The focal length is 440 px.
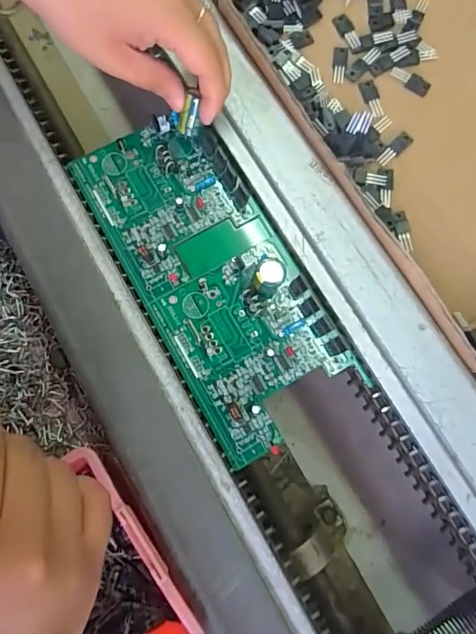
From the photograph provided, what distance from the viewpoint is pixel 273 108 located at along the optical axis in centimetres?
28.3

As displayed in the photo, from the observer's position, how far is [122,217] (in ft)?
0.917

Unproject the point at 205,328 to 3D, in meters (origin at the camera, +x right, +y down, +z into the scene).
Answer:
(-0.020, 0.004, 0.270)

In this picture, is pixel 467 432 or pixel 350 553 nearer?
pixel 467 432

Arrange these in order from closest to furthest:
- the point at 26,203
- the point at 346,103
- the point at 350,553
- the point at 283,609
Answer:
the point at 283,609 → the point at 26,203 → the point at 346,103 → the point at 350,553

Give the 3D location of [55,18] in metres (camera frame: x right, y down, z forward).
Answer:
(-0.096, -0.159, 0.219)

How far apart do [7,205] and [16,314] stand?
0.255 feet

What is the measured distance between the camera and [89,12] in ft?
0.702

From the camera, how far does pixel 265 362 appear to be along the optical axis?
0.269 metres

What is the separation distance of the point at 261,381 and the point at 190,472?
6.4 cm

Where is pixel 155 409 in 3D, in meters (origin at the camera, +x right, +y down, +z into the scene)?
(-0.047, 0.050, 0.253)

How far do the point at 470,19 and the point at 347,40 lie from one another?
3.47 inches

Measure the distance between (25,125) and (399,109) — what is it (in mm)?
253

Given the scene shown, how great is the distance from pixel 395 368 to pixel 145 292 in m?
0.155

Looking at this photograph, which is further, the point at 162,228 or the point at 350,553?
the point at 350,553

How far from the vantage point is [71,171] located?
0.930 feet

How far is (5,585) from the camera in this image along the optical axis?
0.162 m

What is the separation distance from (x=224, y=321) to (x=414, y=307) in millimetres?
113

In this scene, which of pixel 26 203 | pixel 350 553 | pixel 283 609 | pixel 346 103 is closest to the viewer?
pixel 283 609

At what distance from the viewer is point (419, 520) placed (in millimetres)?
358

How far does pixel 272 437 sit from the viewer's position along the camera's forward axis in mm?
263

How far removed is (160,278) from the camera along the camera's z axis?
0.899 ft
